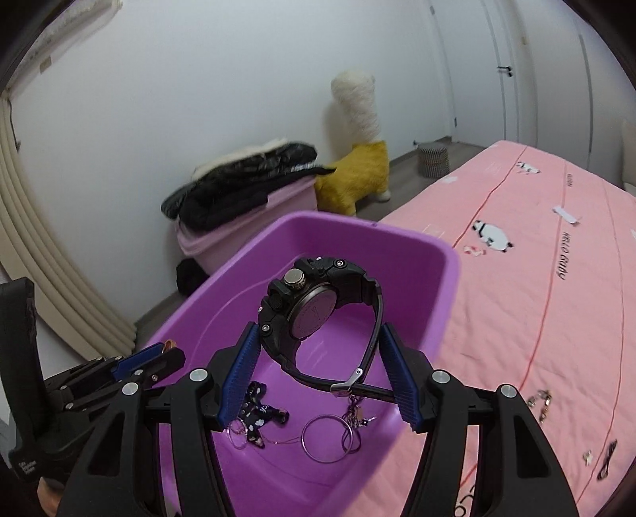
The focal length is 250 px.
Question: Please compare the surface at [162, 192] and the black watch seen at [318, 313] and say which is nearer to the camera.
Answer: The black watch seen at [318, 313]

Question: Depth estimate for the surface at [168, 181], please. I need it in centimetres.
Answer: About 108.6 centimetres

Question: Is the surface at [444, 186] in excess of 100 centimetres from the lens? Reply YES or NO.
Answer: NO

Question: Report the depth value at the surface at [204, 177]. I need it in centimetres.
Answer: About 96.0 centimetres

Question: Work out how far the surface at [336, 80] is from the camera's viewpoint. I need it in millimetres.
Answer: About 1132 millimetres

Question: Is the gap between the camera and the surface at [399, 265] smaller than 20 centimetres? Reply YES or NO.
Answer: NO

